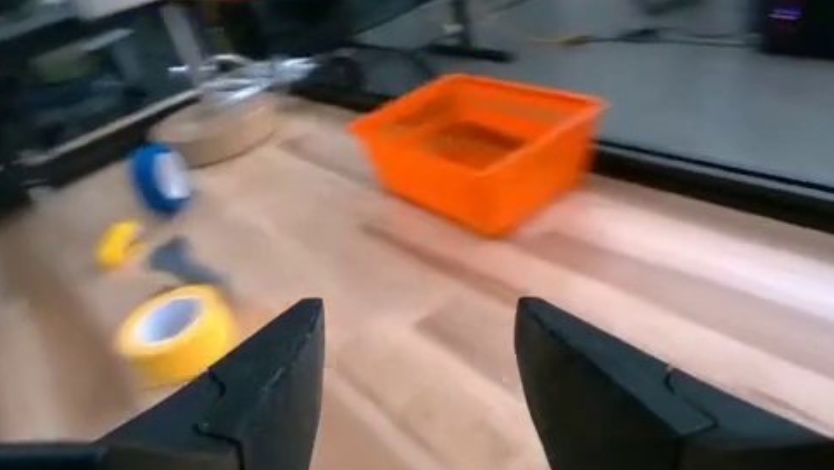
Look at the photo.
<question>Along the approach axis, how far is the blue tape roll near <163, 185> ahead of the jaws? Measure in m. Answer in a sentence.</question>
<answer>The blue tape roll near <163, 185> is 0.377 m ahead.</answer>
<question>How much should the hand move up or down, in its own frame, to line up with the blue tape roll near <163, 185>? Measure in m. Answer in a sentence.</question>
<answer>The up/down offset of the blue tape roll near <163, 185> from the tool axis, in gripper coordinates, is 0.085 m down.</answer>
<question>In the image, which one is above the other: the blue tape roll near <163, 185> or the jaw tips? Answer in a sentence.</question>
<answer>The blue tape roll near <163, 185> appears above the jaw tips in the image.</answer>
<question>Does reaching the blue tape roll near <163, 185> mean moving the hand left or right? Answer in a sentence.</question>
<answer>Pretty sure it's left.</answer>
